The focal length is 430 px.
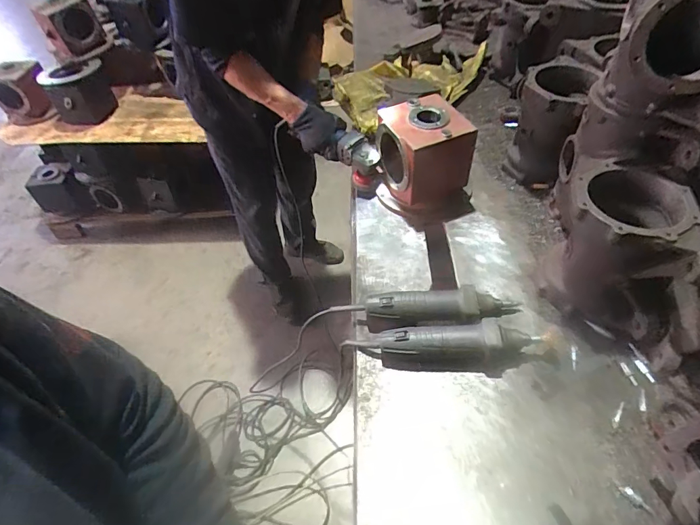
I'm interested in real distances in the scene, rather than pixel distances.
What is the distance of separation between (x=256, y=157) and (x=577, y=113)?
95.3 centimetres

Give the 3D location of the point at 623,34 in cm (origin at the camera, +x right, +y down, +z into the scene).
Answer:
(44.4, -37.1, 69.5)

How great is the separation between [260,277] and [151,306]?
56.7 centimetres

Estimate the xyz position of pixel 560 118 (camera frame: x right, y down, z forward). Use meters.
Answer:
(0.439, -0.299, 0.892)

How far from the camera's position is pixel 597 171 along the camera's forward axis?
0.724 meters

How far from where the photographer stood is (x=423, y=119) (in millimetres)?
942

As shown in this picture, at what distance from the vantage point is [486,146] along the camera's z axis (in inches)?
45.32

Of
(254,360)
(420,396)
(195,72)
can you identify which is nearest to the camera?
(420,396)

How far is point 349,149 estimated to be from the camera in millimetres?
991

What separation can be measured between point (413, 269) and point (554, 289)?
269 mm

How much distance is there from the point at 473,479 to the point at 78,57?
210.9 cm

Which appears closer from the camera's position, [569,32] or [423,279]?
[423,279]

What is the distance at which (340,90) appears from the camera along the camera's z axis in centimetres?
137.6

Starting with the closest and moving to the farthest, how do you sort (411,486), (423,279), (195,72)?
(411,486) → (423,279) → (195,72)

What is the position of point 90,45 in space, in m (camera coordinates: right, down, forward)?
(-1.145, -0.957, 1.889)

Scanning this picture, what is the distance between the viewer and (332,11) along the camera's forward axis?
108.7cm

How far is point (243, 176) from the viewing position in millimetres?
1566

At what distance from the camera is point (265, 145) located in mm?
1331

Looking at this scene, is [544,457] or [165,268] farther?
[165,268]

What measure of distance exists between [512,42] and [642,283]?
85.3 centimetres

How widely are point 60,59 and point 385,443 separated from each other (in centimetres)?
203.9

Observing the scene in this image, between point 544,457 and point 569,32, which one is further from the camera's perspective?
point 569,32

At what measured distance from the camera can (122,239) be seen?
2058mm
